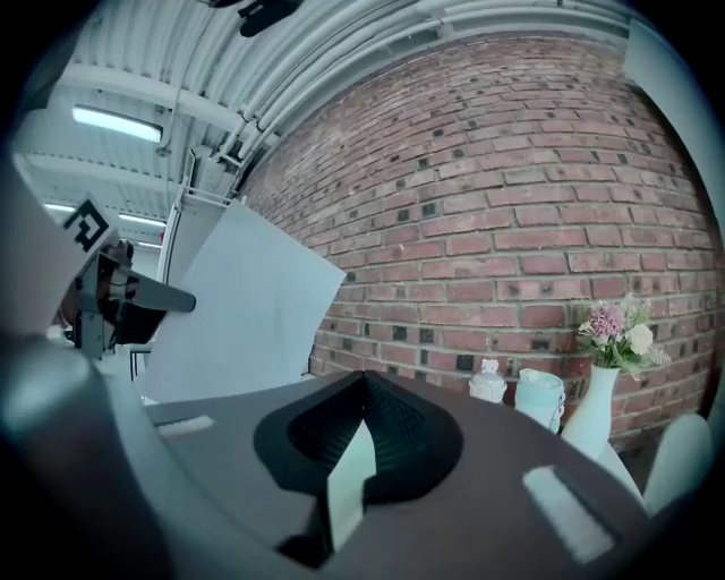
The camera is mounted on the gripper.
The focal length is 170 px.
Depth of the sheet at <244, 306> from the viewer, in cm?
around 17.3 cm
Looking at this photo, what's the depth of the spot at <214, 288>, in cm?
around 16.5 cm
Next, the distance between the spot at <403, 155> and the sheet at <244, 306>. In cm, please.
around 62.6 cm
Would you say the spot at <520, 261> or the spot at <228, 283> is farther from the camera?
the spot at <520, 261>
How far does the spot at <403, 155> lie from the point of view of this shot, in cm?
around 48.7 cm
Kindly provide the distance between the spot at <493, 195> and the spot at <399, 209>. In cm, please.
around 26.5 cm
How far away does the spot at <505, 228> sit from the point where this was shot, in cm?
around 31.9 cm
